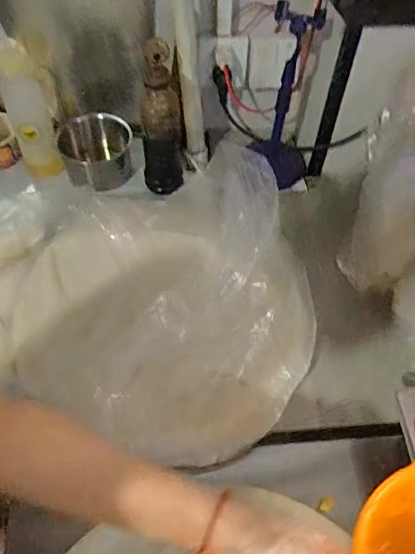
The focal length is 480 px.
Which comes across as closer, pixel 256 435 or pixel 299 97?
pixel 256 435

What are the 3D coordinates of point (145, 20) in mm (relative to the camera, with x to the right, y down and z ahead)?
(-112, -467, 910)

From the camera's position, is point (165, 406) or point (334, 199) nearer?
point (165, 406)

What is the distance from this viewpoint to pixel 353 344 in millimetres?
732

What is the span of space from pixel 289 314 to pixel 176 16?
1.925ft

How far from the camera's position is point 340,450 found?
102.5 cm

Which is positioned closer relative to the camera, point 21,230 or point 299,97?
point 21,230

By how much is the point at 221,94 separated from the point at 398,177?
1.199ft

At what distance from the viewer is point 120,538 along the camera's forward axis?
1.794 feet

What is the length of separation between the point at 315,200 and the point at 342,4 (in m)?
0.307

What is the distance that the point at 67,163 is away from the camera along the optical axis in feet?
2.837

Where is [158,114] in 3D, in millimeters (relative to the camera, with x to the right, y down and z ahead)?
(-76, -252, 769)

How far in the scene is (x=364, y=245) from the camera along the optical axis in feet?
2.459

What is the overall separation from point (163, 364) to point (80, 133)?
0.508 m

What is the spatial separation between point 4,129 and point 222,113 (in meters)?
0.408

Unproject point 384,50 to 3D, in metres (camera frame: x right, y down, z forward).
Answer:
(0.266, -0.339, 0.741)

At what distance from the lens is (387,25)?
2.398 ft

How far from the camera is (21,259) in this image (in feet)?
2.442

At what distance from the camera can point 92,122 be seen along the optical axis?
0.896 m

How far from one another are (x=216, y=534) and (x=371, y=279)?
1.620 feet

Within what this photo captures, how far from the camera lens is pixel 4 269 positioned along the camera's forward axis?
0.735 metres

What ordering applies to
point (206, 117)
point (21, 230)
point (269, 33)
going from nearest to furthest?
point (21, 230), point (269, 33), point (206, 117)

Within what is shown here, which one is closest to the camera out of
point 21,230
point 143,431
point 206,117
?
point 143,431
